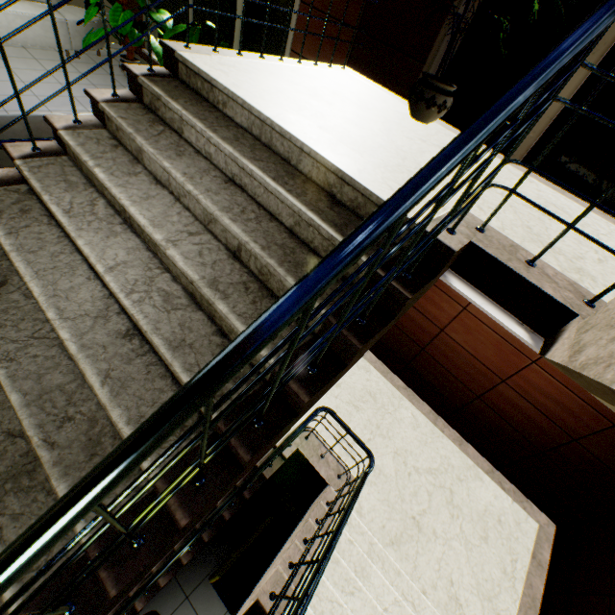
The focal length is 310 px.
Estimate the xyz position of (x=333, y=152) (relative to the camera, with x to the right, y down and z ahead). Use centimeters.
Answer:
(16, -95, 188)

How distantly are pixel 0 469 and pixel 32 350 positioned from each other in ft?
1.87

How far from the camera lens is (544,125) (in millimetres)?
2947

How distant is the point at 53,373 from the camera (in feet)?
5.27

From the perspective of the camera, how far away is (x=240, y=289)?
5.41 feet

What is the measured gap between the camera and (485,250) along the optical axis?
1606mm

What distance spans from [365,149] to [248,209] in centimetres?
92

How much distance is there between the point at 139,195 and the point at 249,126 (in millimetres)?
869

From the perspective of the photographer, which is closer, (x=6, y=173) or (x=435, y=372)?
(x=6, y=173)

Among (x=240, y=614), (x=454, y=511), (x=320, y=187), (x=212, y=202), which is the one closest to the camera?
(x=212, y=202)

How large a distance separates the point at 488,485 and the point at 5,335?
19.0 ft

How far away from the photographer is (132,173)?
2.04 metres

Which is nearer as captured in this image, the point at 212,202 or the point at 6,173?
the point at 212,202

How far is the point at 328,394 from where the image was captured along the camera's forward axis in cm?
479

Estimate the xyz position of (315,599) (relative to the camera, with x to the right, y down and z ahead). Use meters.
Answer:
(0.07, 2.52, 2.66)

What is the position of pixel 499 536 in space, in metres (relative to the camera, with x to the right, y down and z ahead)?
(2.58, 3.08, 4.14)

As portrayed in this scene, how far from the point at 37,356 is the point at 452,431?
17.6ft

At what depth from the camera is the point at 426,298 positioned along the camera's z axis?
4.41m

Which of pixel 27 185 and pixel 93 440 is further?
pixel 27 185

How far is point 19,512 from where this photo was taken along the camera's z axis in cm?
136

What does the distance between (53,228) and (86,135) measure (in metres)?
0.73

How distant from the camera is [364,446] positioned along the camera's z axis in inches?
133

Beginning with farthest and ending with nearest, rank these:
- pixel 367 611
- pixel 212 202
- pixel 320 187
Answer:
pixel 367 611 → pixel 320 187 → pixel 212 202
